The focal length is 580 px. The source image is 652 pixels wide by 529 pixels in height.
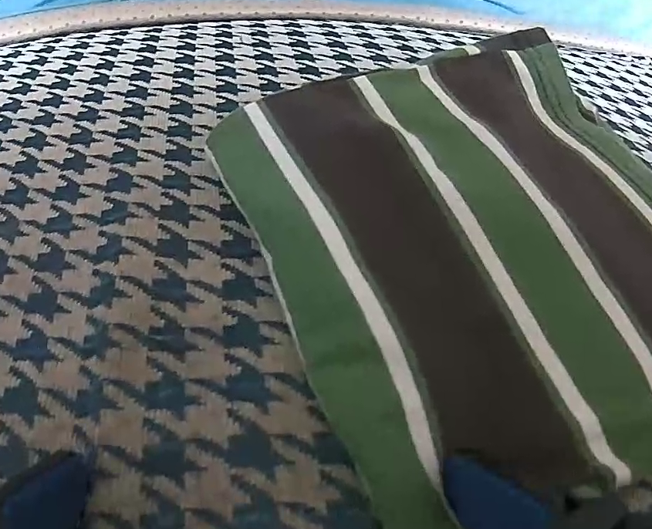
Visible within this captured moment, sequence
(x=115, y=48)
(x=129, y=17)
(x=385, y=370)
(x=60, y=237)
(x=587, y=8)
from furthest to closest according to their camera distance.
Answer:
(x=587, y=8) > (x=129, y=17) > (x=115, y=48) > (x=60, y=237) > (x=385, y=370)

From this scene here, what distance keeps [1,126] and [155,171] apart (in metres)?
0.108

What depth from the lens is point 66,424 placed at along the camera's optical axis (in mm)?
150

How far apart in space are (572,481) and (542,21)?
0.473 m

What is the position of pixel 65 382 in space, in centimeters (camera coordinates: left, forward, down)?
(8.0, 16.1, 3.5)

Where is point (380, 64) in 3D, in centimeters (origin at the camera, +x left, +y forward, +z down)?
(-3.7, 35.5, -12.9)

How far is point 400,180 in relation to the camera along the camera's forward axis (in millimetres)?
203

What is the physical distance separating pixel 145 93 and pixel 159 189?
0.094 m

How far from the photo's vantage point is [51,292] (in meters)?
0.191

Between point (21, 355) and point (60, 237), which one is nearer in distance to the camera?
point (21, 355)

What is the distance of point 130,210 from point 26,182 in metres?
0.061

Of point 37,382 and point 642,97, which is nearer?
point 37,382

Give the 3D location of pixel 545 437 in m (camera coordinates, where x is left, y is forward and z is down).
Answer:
(-0.062, 0.148, 0.046)

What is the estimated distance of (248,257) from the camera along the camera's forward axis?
213 mm

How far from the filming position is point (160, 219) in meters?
0.223

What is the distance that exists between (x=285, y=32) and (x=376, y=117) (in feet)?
0.641

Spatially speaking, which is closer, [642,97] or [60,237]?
[60,237]

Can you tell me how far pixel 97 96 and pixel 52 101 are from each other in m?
0.027

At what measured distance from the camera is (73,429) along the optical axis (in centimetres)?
14.9

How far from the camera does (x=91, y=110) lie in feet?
0.937

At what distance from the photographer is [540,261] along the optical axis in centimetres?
18.2

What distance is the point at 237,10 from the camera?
41.1cm

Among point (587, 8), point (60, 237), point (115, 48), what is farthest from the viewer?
point (587, 8)
